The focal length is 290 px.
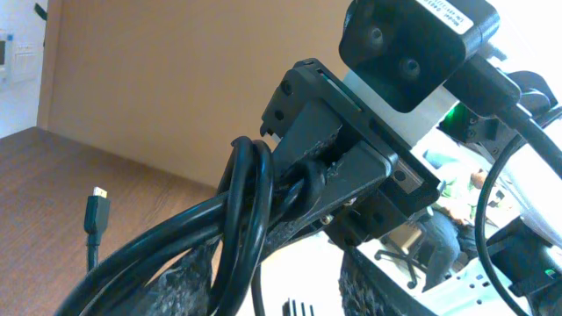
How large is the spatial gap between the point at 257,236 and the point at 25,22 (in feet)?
2.847

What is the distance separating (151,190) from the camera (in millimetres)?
750

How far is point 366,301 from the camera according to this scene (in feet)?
0.235

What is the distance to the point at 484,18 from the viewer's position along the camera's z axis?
91mm

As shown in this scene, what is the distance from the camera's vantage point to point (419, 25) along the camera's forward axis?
0.308 ft

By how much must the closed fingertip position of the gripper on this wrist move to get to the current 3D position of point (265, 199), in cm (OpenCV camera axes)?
(-0.4, -2.0, 0.0)

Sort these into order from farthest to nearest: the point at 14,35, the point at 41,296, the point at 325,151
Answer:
the point at 14,35 → the point at 41,296 → the point at 325,151

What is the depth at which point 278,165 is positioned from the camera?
12.4 centimetres

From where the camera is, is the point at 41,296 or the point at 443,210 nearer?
the point at 41,296

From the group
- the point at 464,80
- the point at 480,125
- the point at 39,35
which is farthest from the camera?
the point at 39,35

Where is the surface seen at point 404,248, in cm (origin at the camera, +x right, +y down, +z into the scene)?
(118.3, 87.0, 273.4)

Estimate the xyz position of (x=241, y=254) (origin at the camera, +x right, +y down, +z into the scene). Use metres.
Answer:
(-0.012, 0.029, 0.088)

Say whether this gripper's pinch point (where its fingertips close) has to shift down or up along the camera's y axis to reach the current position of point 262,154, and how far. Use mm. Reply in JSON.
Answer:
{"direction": "up", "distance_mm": 35}

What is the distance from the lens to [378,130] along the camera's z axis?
143 mm

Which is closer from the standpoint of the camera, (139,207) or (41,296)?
(41,296)

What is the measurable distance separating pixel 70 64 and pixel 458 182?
2.458m

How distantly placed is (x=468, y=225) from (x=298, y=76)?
2540 mm

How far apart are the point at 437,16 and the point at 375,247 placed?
281.6 centimetres

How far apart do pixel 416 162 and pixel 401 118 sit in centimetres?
2.3

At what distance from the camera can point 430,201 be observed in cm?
14.3

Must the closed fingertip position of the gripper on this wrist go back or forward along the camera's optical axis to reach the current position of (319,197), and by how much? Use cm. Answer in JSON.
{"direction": "forward", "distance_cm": 2.3}

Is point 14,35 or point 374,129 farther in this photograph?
point 14,35

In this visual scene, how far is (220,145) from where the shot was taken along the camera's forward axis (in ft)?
2.730

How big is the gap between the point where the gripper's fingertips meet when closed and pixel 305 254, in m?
0.726

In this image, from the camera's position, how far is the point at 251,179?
99 millimetres

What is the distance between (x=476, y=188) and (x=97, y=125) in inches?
96.40

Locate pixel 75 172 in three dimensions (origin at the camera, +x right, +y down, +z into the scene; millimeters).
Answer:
(-504, 34, 693)
